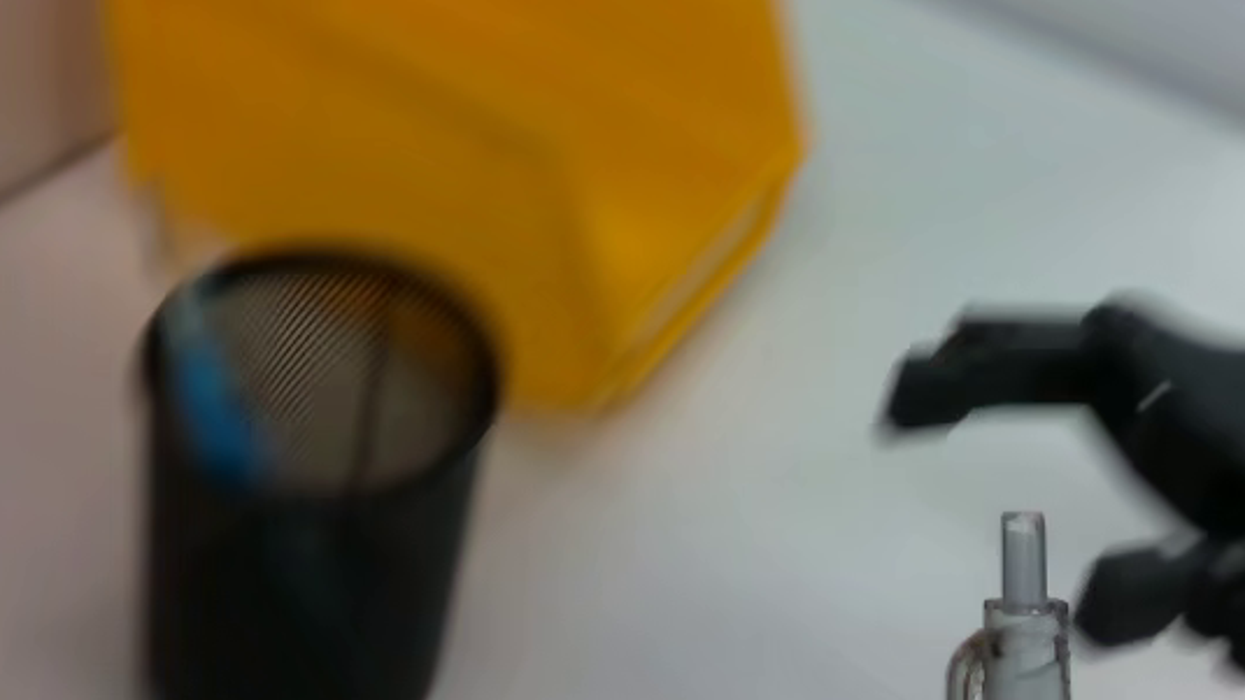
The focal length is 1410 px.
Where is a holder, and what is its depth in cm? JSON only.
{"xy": [317, 533], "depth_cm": 30.0}
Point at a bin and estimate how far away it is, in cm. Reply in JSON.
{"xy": [450, 152], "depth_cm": 40.8}
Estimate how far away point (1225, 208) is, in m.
0.699
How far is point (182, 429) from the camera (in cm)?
30.5
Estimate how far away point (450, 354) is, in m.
0.369
